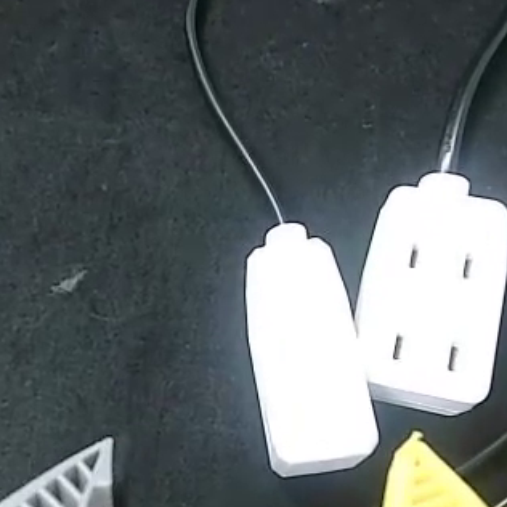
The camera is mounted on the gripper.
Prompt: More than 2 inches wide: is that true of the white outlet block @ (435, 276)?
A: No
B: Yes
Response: A

